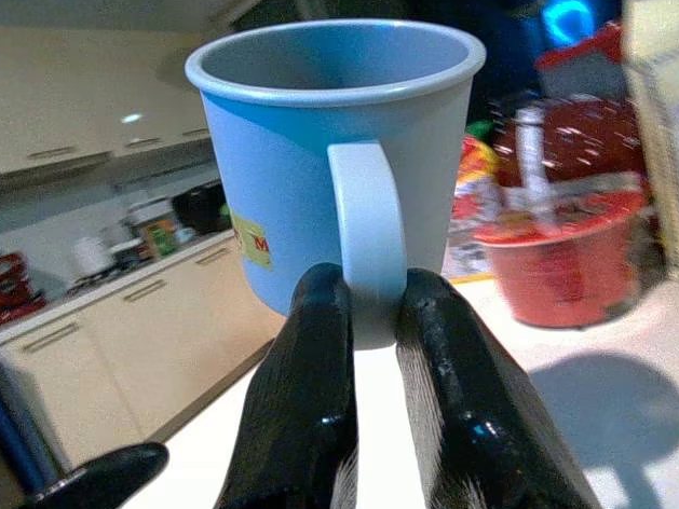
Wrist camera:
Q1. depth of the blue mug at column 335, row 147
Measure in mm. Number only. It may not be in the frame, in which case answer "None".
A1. 101

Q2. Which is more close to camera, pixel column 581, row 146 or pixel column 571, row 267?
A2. pixel column 571, row 267

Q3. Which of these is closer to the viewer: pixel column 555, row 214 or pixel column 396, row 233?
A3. pixel column 396, row 233

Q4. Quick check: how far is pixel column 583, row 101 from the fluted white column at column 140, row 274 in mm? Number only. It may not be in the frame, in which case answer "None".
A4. None

